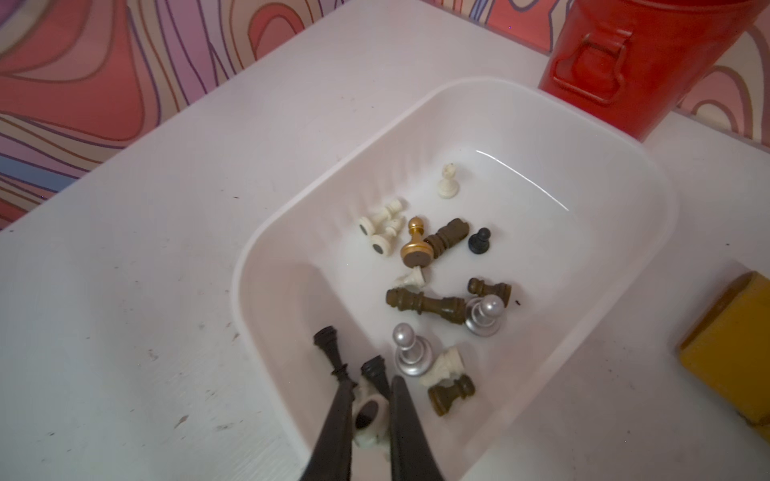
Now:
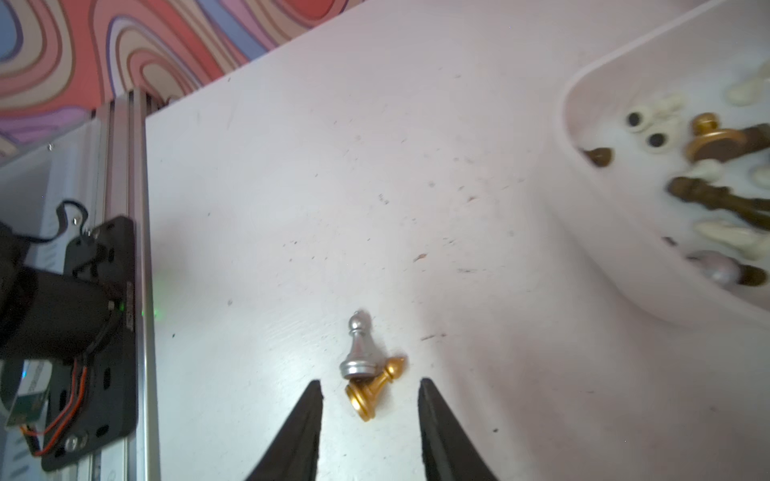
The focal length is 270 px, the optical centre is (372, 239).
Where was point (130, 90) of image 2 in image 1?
out of view
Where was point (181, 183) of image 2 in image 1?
out of view
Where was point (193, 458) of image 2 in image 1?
out of view
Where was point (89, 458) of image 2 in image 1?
out of view
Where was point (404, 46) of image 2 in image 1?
[192, 170]
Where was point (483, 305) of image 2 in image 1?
[235, 465]
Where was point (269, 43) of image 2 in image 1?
[74, 173]
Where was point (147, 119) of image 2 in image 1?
out of view
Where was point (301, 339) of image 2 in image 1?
out of view
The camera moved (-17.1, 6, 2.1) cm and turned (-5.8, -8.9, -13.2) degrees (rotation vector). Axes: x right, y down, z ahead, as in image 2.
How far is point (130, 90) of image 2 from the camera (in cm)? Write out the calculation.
In image 1: out of view, so can't triangulate
Depth ≈ 38.6 cm
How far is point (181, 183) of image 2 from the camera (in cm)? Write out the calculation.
In image 1: out of view, so can't triangulate
Depth ≈ 29.9 cm
